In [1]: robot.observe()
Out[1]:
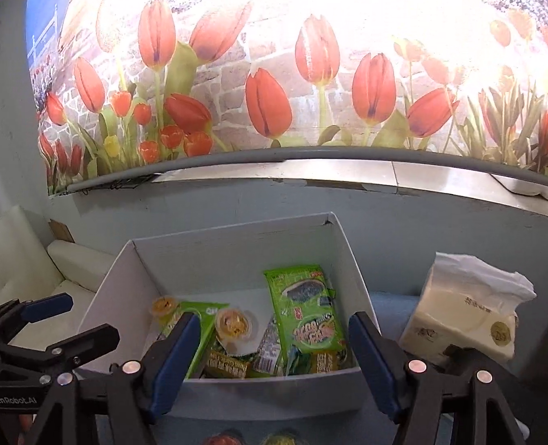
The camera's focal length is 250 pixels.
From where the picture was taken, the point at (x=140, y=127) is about 38.5 centimeters away.
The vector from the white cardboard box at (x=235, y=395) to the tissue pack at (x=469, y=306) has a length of 24.5 centimeters.
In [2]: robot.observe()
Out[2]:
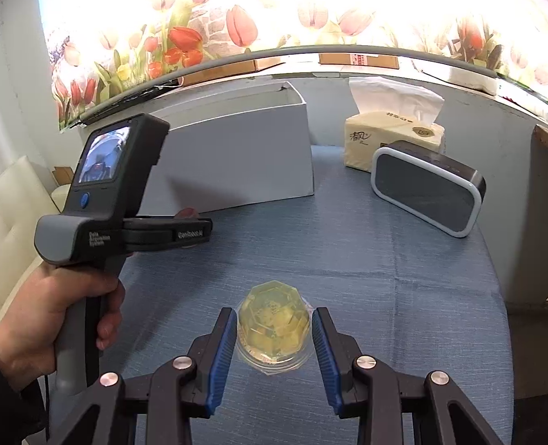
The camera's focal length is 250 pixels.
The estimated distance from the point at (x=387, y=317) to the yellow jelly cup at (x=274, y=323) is 12.7 centimeters.
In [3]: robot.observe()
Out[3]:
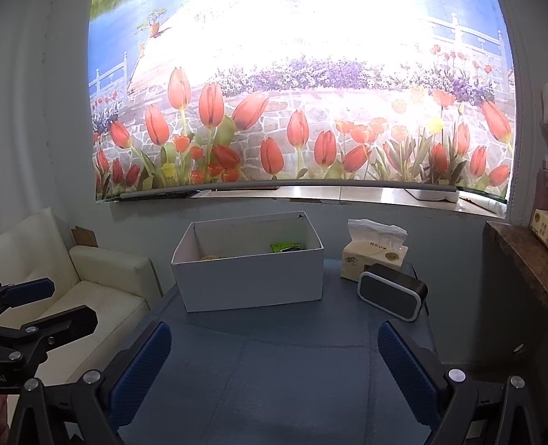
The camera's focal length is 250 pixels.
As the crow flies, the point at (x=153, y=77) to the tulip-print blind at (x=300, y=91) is 45.7 centimeters.
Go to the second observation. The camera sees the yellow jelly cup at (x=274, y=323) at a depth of 9.7 centimeters.
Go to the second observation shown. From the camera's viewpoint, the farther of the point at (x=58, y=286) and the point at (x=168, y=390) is the point at (x=58, y=286).
